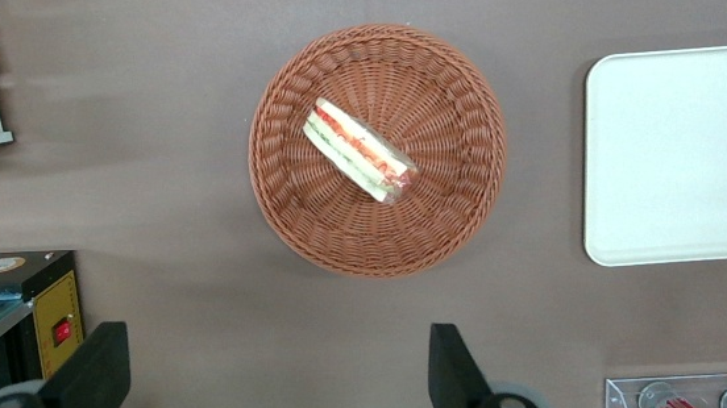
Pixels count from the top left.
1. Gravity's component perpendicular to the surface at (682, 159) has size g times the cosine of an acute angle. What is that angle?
0 deg
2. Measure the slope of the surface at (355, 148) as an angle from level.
41 deg
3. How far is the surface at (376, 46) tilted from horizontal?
63 deg
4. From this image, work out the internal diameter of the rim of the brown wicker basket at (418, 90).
27.5 centimetres
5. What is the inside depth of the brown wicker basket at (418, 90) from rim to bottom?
4.5 centimetres
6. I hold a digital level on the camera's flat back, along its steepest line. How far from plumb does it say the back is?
76 deg
